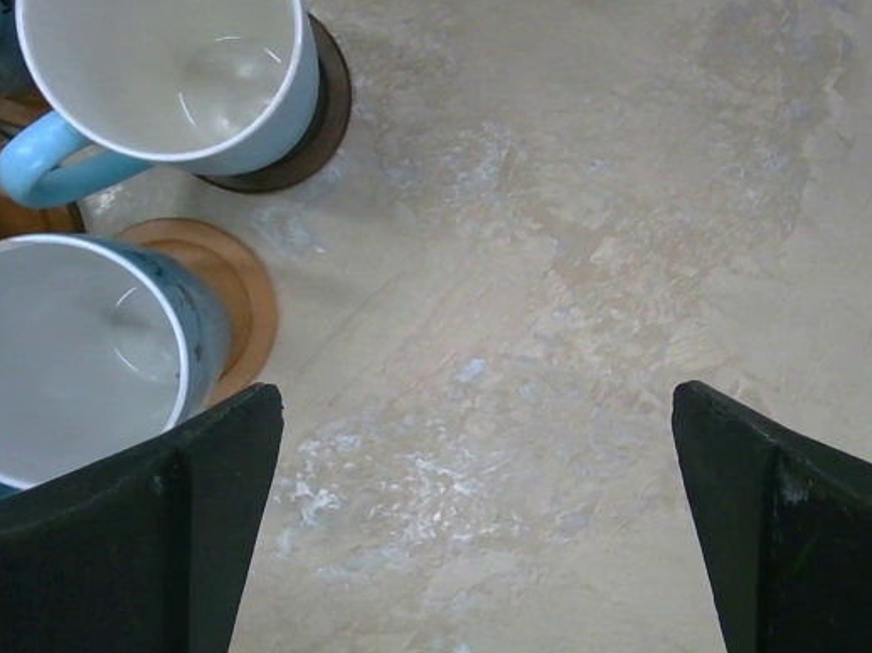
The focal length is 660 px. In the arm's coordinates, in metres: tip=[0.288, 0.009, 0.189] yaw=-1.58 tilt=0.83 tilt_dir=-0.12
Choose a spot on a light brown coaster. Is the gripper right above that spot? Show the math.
Light brown coaster: at (202, 246)
Where the gripper would land: (437, 329)
Gap right in the image: about -0.108 m
Gap up in the image: about 0.041 m
Image right, in the arm's axes = (cos(yaw), sin(yaw)) = (cos(-1.58), sin(-1.58)) = (-0.009, -1.000)
Image up, in the arm's axes = (-sin(yaw), cos(yaw)) = (1.000, -0.009)
Move = gap right * image right + gap up * image up = -0.108 * (-0.009, -1.000) + 0.041 * (1.000, -0.009) = (0.042, 0.108) m
Goal = tip + move = (0.288, 0.009) + (0.042, 0.108) = (0.330, 0.117) m
Length of the move = sqrt(0.042^2 + 0.108^2) = 0.116 m
Lined up (within 0.02 m)? 0.116 >= 0.02, so no
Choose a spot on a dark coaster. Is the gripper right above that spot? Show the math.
Dark coaster: at (322, 138)
Where the gripper would land: (437, 329)
Gap right in the image: about -0.053 m
Gap up in the image: about 0.091 m
Image right, in the arm's axes = (cos(yaw), sin(yaw)) = (cos(-1.58), sin(-1.58)) = (-0.009, -1.000)
Image up, in the arm's axes = (-sin(yaw), cos(yaw)) = (1.000, -0.009)
Move = gap right * image right + gap up * image up = -0.053 * (-0.009, -1.000) + 0.091 * (1.000, -0.009) = (0.091, 0.052) m
Goal = tip + move = (0.288, 0.009) + (0.091, 0.052) = (0.379, 0.061) m
Length of the move = sqrt(0.091^2 + 0.052^2) = 0.105 m
Lined up (within 0.02 m)? 0.105 >= 0.02, so no
